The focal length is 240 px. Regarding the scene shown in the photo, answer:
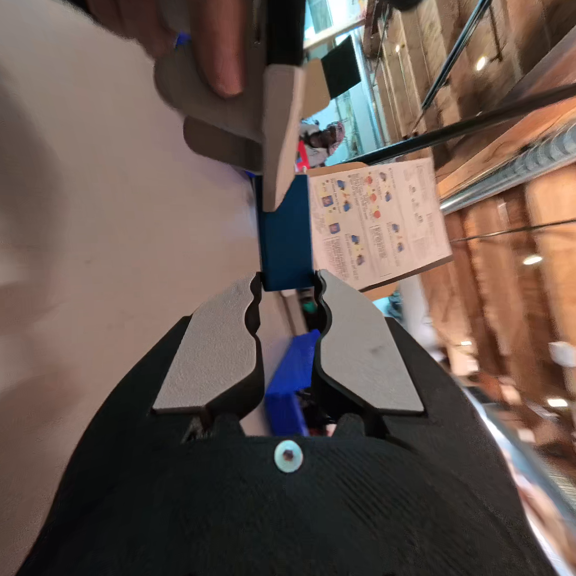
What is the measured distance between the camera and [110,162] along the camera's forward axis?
19.9 cm

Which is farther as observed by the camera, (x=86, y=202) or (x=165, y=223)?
(x=165, y=223)

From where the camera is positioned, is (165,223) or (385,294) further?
(385,294)

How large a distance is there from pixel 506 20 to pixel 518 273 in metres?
3.19

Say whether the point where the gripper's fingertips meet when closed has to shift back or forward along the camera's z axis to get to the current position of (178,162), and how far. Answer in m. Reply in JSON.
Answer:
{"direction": "forward", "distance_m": 0.156}

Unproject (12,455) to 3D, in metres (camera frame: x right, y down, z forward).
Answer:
(-0.122, 0.075, 0.107)

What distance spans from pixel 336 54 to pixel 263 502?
7.616ft

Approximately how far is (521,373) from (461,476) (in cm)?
565.4

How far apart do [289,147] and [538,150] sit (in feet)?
9.99

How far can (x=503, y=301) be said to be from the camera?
12.922 feet

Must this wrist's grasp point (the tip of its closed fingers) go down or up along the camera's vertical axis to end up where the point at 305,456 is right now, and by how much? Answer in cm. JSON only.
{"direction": "down", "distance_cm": 4.3}

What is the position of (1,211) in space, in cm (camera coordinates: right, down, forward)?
(-14.8, -4.0, 12.4)

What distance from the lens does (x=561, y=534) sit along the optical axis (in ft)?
12.98

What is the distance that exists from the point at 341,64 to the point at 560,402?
16.456 ft

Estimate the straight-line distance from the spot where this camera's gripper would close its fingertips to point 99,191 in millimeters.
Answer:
161

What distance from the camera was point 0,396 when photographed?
0.11m

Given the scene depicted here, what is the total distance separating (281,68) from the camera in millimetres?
92

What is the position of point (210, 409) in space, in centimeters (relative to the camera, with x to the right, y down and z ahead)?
(-2.0, 3.2, 6.3)

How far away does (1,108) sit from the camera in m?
0.14

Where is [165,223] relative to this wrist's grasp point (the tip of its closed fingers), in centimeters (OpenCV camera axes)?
(-12.5, -5.8, 10.2)

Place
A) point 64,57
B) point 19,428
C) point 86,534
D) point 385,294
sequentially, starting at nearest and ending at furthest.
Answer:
point 86,534 → point 19,428 → point 64,57 → point 385,294

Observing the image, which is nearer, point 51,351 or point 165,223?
point 51,351

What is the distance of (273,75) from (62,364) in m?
0.18

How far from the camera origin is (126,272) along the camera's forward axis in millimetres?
189

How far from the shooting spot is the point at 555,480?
3.01 m

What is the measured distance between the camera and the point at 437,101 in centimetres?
468.5

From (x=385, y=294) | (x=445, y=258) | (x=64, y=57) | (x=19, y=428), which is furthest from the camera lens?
(x=445, y=258)
